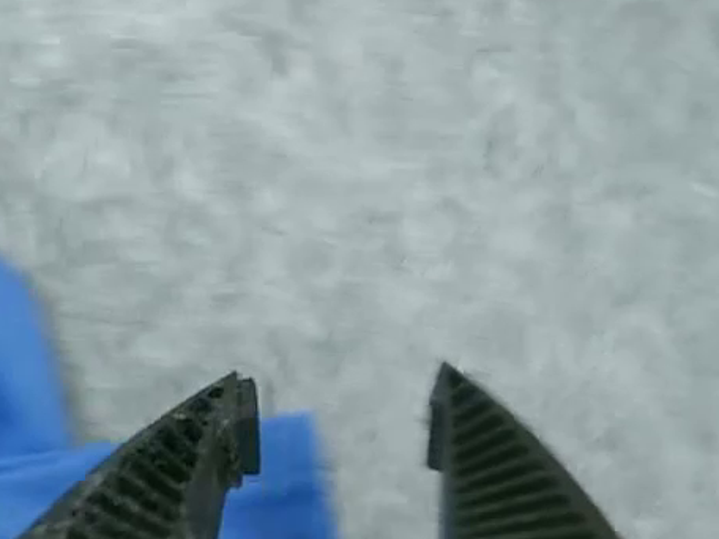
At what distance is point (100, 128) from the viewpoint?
181 millimetres

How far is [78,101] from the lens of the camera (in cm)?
18.1

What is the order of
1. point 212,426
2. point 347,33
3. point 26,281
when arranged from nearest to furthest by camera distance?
point 212,426 → point 26,281 → point 347,33

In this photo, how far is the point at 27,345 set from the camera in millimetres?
158

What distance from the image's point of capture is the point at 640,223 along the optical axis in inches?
8.85

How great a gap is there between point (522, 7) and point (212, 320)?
0.141 meters

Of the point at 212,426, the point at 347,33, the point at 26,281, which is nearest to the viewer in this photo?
the point at 212,426

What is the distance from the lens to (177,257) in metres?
0.178

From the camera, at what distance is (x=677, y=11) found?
25.1cm

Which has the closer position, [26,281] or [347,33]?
[26,281]

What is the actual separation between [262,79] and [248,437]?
0.363 ft

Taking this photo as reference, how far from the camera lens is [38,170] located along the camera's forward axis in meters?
0.173

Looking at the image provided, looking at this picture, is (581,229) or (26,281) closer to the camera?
(26,281)

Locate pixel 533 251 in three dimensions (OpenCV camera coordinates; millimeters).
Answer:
(50, -5, 210)

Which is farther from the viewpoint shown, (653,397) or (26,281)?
(653,397)

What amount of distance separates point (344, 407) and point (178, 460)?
79mm

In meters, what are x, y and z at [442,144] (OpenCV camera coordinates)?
(0.023, -0.036, 0.209)

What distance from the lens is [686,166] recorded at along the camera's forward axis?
0.774ft

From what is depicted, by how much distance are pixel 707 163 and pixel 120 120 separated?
180mm

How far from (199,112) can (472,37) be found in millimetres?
87

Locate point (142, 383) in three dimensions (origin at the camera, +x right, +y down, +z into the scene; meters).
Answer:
(-0.052, 0.027, 0.167)

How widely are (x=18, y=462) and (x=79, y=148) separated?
7.8 cm

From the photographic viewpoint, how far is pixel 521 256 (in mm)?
208
